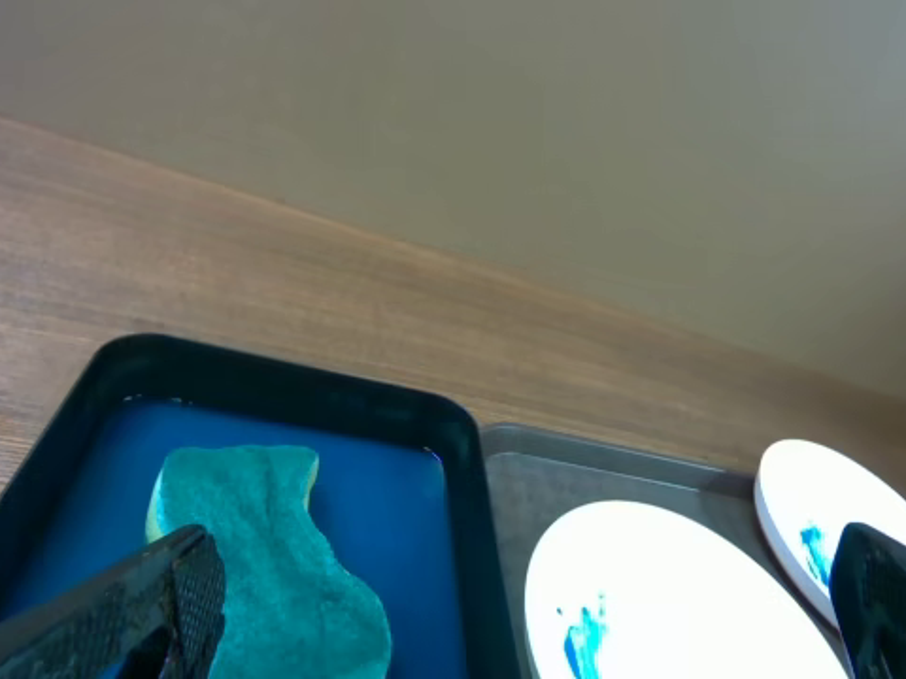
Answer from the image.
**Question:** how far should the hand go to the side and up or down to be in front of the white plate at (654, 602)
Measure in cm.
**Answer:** 7.1 to the right / 20.7 down

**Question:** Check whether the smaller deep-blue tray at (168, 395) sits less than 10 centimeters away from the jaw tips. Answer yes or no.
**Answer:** No

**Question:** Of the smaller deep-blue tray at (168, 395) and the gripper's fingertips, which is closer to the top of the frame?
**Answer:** The smaller deep-blue tray at (168, 395)

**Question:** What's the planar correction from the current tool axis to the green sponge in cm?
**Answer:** 7.9 to the left / 11.6 down

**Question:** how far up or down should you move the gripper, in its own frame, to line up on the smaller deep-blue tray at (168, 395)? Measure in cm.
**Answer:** 8.8 down

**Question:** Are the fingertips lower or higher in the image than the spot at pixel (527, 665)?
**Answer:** Higher

